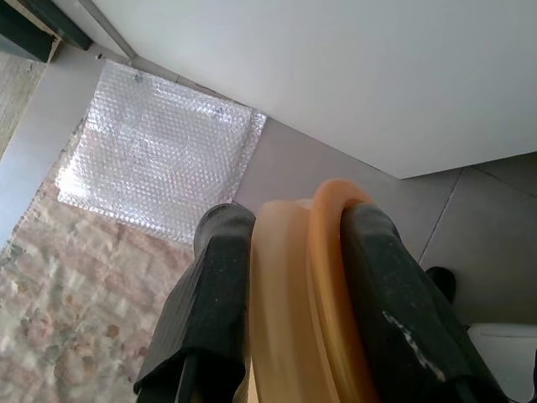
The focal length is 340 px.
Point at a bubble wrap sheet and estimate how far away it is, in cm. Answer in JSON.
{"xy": [161, 153], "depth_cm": 63.2}
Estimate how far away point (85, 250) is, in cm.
64.2
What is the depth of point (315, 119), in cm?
53.7
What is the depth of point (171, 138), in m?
0.63
